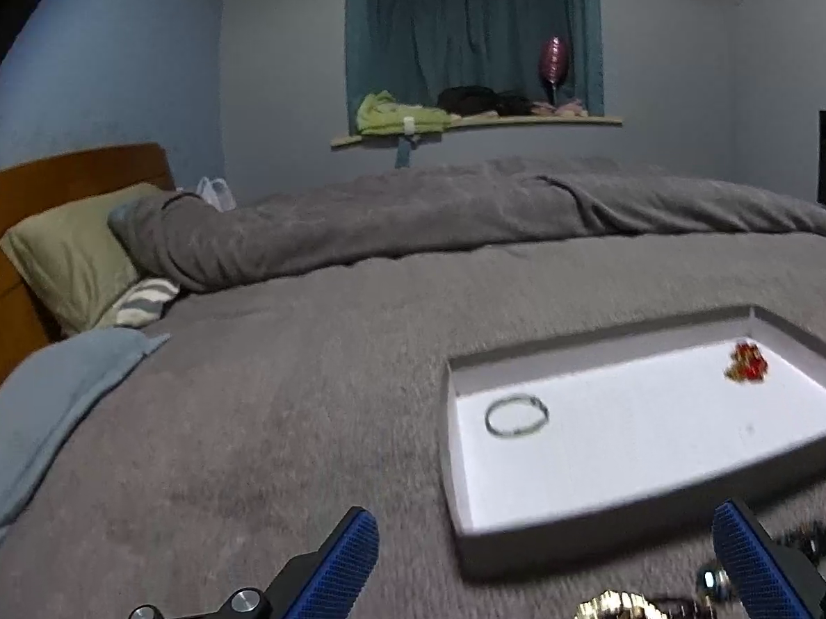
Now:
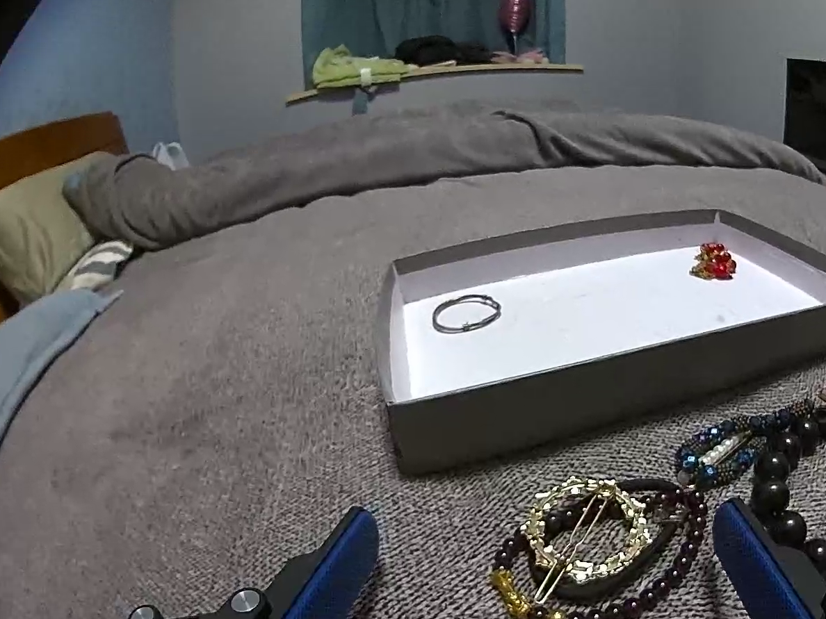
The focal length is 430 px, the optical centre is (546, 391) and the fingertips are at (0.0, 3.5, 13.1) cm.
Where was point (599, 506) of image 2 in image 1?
[630, 618]
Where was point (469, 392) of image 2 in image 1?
[530, 526]
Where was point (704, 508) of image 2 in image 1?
out of view
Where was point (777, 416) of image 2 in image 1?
[789, 535]
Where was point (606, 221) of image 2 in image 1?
[647, 322]
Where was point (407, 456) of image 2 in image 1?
[470, 566]
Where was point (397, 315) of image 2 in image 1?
[453, 417]
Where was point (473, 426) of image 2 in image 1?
[529, 548]
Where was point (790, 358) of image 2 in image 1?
[808, 473]
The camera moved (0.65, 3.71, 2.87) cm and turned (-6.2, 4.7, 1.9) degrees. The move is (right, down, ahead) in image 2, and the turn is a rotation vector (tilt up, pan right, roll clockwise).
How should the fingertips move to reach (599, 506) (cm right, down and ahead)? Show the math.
Same point in image 1: (630, 618)
Lens distortion: too large to triangulate
Estimated depth ≈ 14.3 cm
Right of the camera = (x - centre x) × depth / focal length = (599 - 546) × 14.3 / 430 = 1.8 cm
Down from the camera = (y - centre y) × depth / focal length = (506 - 391) × 14.3 / 430 = 3.8 cm
From the fingertips = (right, down, depth) - fingertips = (1.8, 3.8, 14.3) - (0.0, 3.5, 13.1) = (1.8, 0.3, 1.2) cm
Between the fingers? maybe
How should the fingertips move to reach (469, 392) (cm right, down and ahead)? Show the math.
Same point in image 1: (530, 526)
Lens distortion: small
Without the rotation = (530, 526) rotated by (6.2, -4.7, -1.9) degrees = (499, 478)
Disparity in y = 478 - 392 = 86 px
Pixels from centre = 478 - 391 = 87 px
Depth = (focal length × move down - pixels from centre × move ahead) / disparity = (430 × 3.71 - 87 × 2.87) / 86 = (1595.3 - 249.69) / 86 = 1345.61 / 86 = 15.6 cm
Right of the camera = (x - centre x) × depth / focal length = (469 - 546) × 15.6 / 430 = -2.8 cm
Down from the camera = (y - centre y) × depth / focal length = (392 - 391) × 15.6 / 430 = 0.0 cm
From the fingertips = (right, down, depth) - fingertips = (-2.8, 0.0, 15.6) - (0.0, 3.5, 13.1) = (-2.8, -3.5, 2.5) cm
Between the fingers? no
